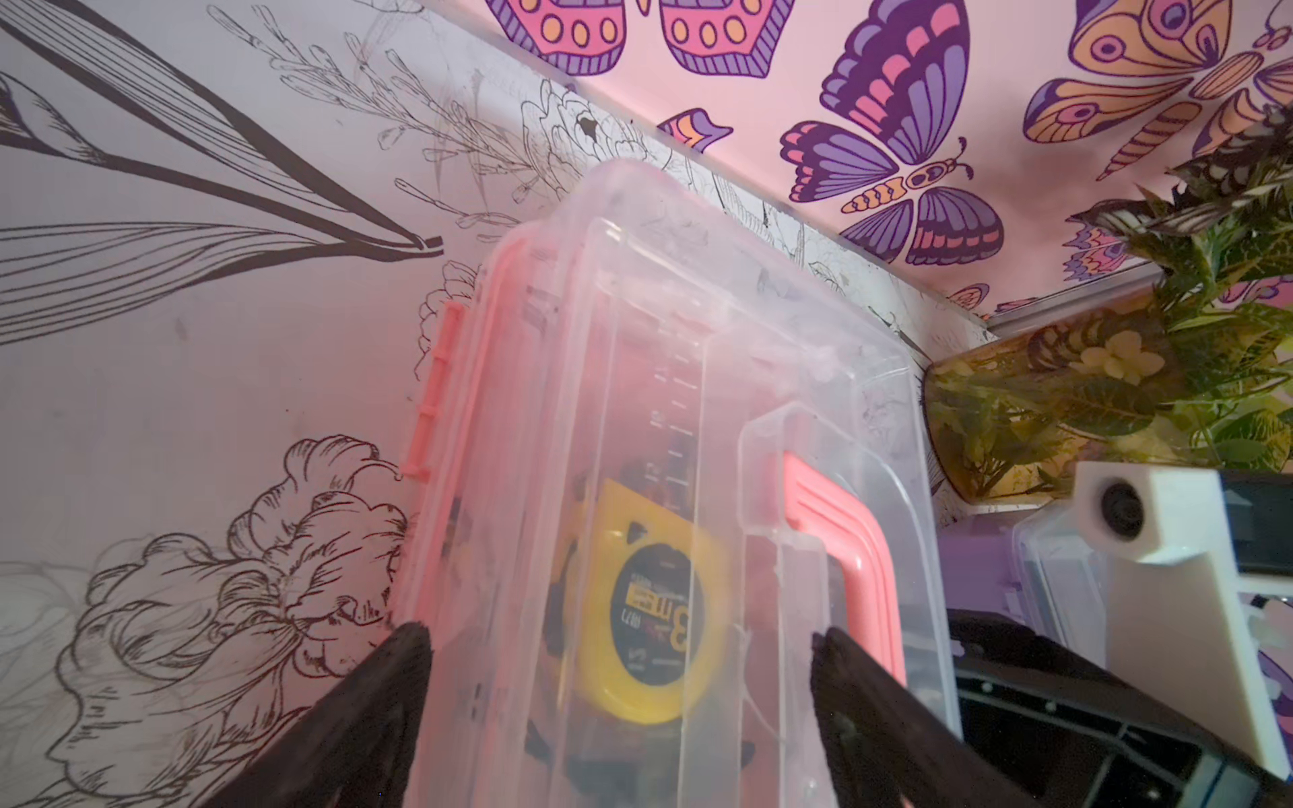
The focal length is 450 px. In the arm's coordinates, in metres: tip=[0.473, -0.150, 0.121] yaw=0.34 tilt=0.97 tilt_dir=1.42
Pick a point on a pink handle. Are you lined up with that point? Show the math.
Pink handle: at (873, 621)
Spot straight below the gripper: (470, 615)
Gap right in the image ≈ 0.076 m
Gap up in the image ≈ 0.003 m
Image right, in the arm's axes = (cos(yaw), sin(yaw)) = (cos(0.34), sin(0.34)) = (0.943, 0.333)
Image up, in the arm's axes = (-sin(yaw), cos(yaw)) = (-0.333, 0.943)
Move = gap right × image right + gap up × image up = 0.076 × (0.943, 0.333) + 0.003 × (-0.333, 0.943) = (0.071, 0.028) m
Target = tip + move = (0.473, -0.150) + (0.071, 0.028) = (0.544, -0.122) m
Length of the move = √(0.071² + 0.028²) = 0.076 m
Lined up (within 0.02 m)? 0.076 ≥ 0.02, so no
